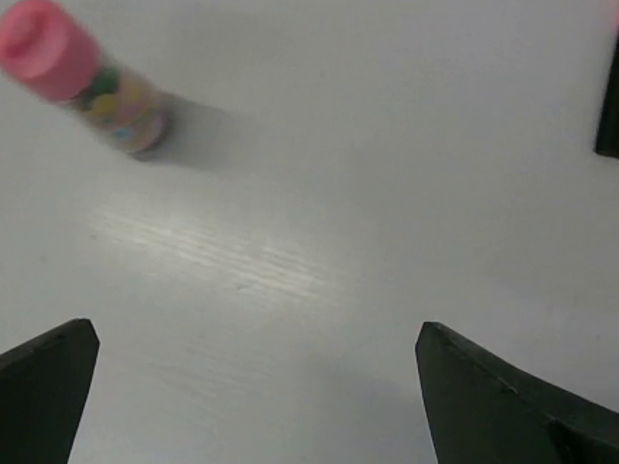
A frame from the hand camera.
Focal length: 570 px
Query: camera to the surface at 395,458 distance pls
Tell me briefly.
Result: That's 31.9 centimetres.
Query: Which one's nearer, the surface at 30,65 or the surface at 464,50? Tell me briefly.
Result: The surface at 30,65, by the look of it.
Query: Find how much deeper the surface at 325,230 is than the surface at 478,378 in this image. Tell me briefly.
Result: About 24.2 centimetres further away.
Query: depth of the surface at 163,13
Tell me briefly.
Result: I'd estimate 38.8 centimetres.
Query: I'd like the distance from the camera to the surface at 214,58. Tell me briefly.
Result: Maybe 37.7 centimetres.
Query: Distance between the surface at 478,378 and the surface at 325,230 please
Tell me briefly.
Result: About 24.5 centimetres, straight-line.
